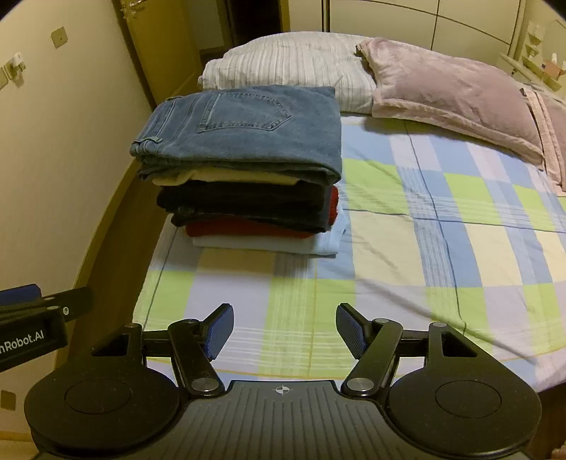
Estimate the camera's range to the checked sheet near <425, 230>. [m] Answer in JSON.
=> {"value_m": 0.510}
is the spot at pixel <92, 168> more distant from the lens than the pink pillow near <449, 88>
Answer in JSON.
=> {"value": true}
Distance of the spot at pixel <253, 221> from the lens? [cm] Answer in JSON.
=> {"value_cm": 42.3}
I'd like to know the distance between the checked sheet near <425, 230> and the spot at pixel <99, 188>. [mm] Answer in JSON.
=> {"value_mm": 1501}
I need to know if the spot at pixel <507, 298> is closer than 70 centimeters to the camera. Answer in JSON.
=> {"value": true}
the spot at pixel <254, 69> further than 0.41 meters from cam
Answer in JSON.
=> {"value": true}
